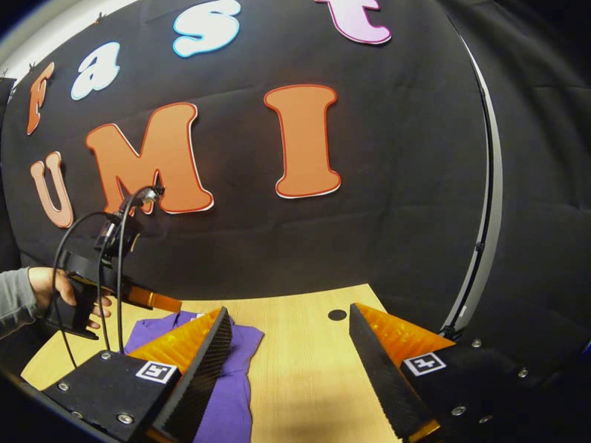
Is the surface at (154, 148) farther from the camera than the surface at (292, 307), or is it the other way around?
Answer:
the surface at (292, 307)
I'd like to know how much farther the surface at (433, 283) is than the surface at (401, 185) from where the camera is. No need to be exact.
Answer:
about 0.11 m
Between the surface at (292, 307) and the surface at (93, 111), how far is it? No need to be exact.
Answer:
about 0.91 m
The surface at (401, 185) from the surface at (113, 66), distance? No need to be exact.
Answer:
about 0.91 m
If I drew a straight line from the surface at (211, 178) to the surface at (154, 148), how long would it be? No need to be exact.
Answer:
about 0.17 m
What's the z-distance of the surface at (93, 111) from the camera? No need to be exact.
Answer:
about 0.42 m
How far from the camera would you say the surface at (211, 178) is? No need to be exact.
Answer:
about 0.54 m
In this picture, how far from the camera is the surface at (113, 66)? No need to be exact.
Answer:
about 0.38 m
